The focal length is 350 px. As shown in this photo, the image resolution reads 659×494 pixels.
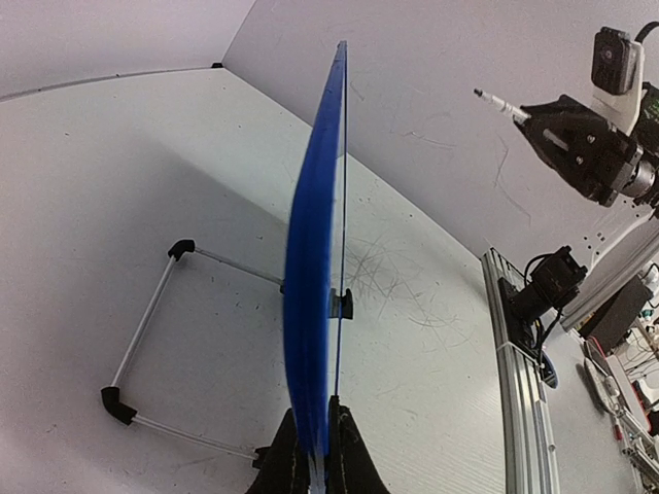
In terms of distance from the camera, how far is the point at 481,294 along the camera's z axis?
57.6 centimetres

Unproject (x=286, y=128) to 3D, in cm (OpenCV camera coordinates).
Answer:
(-6.2, -20.6, 61.9)

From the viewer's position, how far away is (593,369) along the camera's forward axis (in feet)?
2.10

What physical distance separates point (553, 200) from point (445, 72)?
35.3cm

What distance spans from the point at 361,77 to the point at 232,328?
0.58m

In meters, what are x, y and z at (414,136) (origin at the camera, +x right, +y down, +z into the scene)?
(0.192, -0.213, 0.679)

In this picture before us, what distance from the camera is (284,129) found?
0.61 m

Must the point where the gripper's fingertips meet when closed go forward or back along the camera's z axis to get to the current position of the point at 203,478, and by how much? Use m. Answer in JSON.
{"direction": "forward", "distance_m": 0.076}

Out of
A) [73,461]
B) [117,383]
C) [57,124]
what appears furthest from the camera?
[57,124]

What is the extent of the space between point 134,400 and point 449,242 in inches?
24.18

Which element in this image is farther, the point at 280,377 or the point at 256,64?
the point at 256,64

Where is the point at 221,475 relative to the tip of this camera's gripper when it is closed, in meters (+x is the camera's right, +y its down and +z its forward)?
(-0.061, 0.093, 0.083)

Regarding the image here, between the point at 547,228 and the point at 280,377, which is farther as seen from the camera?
the point at 547,228

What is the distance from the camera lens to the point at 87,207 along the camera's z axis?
0.847 ft

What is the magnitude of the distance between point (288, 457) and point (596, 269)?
0.89 meters

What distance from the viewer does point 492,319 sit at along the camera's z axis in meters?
0.54

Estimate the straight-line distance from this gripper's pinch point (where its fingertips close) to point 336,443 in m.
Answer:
0.02

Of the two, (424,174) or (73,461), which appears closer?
(73,461)

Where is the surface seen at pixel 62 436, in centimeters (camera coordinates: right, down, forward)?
(-14.5, 11.0, 13.8)

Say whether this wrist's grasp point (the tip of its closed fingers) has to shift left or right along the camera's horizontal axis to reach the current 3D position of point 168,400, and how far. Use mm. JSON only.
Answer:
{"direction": "left", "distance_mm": 98}

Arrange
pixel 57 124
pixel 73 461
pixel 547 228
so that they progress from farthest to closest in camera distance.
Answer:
pixel 547 228 > pixel 57 124 > pixel 73 461

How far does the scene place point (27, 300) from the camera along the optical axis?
176 mm

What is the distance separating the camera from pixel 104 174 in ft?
0.97

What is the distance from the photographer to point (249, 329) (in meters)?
0.27

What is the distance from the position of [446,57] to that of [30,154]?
0.69 m

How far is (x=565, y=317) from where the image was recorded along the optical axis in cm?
73.1

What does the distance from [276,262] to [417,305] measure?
0.20 m
